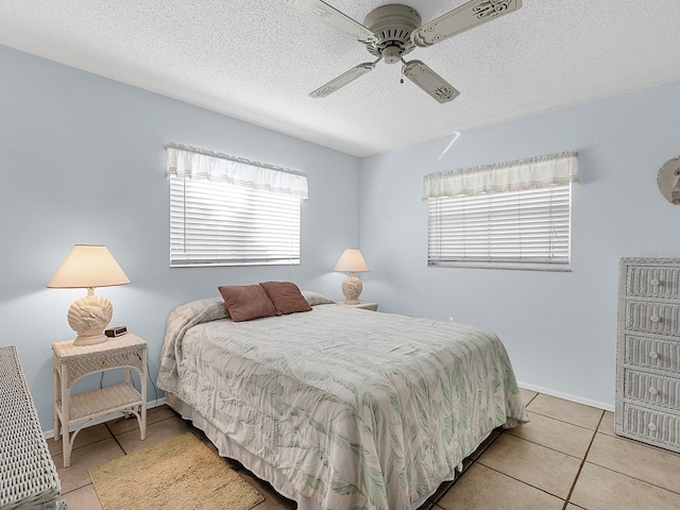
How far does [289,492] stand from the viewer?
168cm

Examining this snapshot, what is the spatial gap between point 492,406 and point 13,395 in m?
2.40

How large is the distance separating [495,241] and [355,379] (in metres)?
2.58

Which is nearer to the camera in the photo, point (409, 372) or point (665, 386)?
point (409, 372)

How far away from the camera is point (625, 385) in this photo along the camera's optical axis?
2459 millimetres

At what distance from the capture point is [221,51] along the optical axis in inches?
90.0

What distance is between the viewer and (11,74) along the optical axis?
2268 millimetres

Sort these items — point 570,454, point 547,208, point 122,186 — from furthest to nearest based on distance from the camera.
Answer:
point 547,208, point 122,186, point 570,454

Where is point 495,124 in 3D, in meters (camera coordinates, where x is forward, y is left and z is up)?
(3.51, -1.56, 1.31)

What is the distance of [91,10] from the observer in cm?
191

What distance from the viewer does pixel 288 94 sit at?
288 centimetres

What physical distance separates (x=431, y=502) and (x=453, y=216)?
9.16 feet

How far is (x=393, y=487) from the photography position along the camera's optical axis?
58.6 inches

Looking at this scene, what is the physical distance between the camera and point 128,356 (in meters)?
2.46

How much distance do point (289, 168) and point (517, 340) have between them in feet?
9.65

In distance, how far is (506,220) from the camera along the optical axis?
11.4 feet

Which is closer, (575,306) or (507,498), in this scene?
(507,498)

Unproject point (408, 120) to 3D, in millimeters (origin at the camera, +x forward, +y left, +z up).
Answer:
(3416, -669, 1313)

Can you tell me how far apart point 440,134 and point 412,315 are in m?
2.06

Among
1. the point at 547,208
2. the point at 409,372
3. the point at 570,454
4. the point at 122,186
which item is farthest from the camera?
the point at 547,208

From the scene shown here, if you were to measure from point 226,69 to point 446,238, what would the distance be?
270cm

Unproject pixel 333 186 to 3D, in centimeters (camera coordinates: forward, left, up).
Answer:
(439, 9, 86)

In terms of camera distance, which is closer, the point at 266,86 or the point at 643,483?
the point at 643,483
